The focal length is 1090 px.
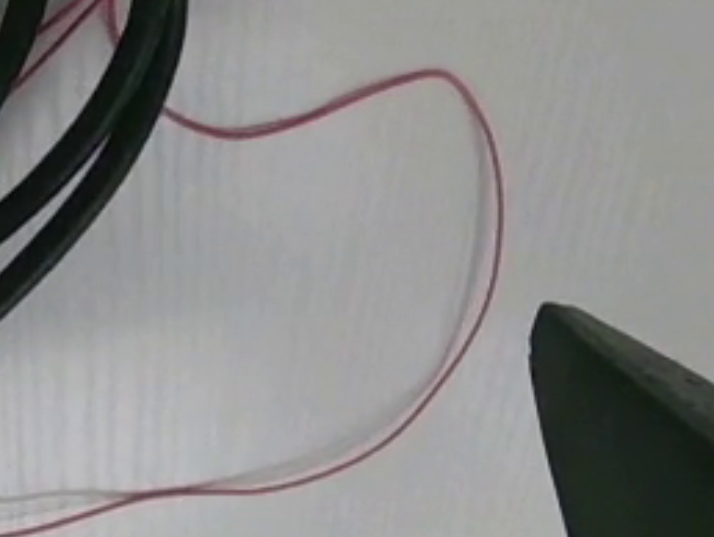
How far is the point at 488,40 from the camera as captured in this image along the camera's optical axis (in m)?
0.22

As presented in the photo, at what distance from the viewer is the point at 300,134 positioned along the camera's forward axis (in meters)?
0.20

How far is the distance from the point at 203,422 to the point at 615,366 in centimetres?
12.3

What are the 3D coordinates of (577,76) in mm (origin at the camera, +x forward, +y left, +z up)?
(231, -45, 40)

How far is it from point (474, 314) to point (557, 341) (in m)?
0.11

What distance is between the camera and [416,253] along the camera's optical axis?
23.3cm

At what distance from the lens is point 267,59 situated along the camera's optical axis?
0.638 ft

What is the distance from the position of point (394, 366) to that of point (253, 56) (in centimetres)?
8.4

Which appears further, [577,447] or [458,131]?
[458,131]

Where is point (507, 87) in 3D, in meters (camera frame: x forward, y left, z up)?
(0.224, -0.030, 0.037)

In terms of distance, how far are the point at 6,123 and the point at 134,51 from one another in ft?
0.10

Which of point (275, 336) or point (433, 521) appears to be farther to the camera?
point (433, 521)

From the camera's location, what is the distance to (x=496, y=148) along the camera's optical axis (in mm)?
229

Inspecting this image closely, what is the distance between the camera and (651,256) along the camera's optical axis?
269 millimetres

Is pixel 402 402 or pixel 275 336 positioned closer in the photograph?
pixel 275 336

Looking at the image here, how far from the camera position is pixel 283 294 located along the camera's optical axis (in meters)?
0.22

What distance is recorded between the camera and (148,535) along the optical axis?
23.6 cm

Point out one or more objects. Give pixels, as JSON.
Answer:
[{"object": "pink wire", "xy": [499, 217]}]
